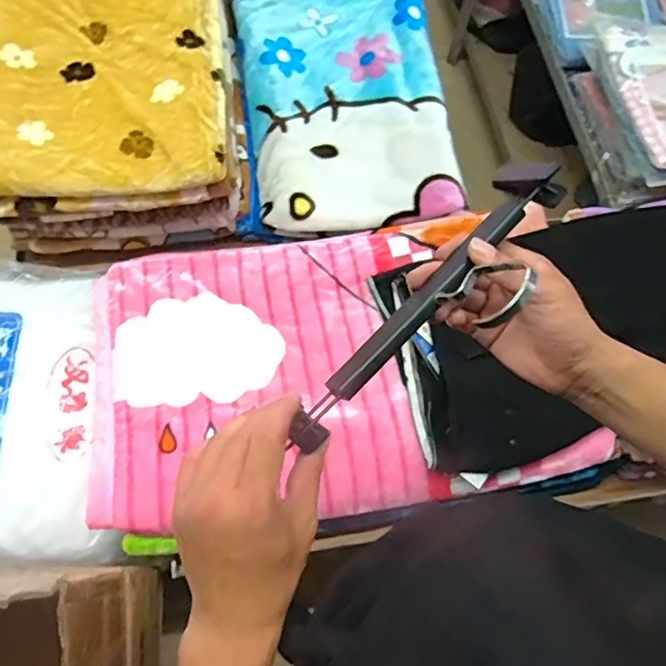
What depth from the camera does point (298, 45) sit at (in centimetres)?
140.1

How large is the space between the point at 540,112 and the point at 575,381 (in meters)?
1.587

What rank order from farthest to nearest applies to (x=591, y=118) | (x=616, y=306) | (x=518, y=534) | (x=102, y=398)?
(x=591, y=118) → (x=616, y=306) → (x=102, y=398) → (x=518, y=534)

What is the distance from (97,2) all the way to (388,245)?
784mm

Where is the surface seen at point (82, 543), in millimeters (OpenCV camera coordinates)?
(-449, 377, 1017)

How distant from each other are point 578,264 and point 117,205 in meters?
0.883

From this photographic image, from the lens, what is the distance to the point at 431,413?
3.208ft

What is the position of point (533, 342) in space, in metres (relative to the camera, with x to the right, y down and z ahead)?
(0.148, 0.007, 0.435)

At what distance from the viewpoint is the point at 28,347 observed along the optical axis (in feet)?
3.575

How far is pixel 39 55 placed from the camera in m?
1.113

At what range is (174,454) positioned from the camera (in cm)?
93.1

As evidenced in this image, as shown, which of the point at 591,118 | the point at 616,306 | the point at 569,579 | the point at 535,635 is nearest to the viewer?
the point at 535,635

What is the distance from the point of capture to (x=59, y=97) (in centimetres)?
106.9

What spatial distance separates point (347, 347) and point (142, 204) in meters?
0.465

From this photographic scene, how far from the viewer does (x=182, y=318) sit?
1035 mm

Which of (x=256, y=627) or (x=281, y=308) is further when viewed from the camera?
(x=281, y=308)

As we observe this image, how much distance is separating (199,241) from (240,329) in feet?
0.961

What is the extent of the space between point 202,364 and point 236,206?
1.180ft

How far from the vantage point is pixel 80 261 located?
1.200 m

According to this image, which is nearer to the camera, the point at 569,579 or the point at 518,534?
the point at 569,579

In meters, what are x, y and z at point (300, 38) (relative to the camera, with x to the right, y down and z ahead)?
(-0.080, -0.714, 1.405)

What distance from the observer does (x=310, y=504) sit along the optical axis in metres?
0.375
